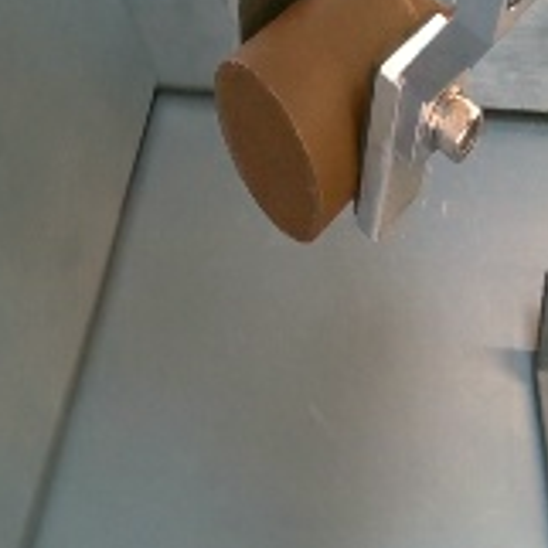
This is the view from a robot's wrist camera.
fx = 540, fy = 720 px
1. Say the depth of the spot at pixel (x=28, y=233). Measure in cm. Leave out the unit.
29.0
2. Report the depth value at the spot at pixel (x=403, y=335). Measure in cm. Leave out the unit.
30.1
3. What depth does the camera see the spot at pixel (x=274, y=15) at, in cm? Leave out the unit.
14.8
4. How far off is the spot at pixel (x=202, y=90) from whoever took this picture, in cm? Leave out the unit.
38.8
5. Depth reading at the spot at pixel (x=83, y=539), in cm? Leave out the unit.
26.3
